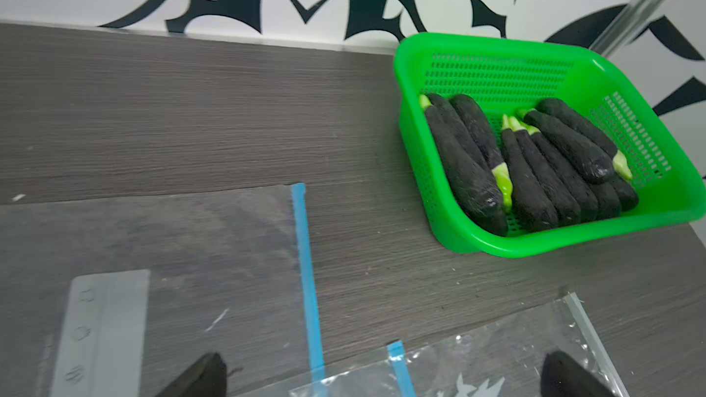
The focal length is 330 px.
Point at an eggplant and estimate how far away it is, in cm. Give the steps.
Position in the image: (590, 160)
Edges: (541, 112), (608, 180)
Size in the image = sqrt((608 - 541)^2 + (180 - 112)^2) = 95 px
Physical size: about 12.2 cm
Distance = focal length * physical size / size in the image = 330 * 12.2 / 95 = 42.4 cm
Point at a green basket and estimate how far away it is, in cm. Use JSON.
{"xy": [508, 74], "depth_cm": 46.6}
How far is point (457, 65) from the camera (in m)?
0.431
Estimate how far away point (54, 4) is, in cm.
37.7
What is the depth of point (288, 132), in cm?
39.6
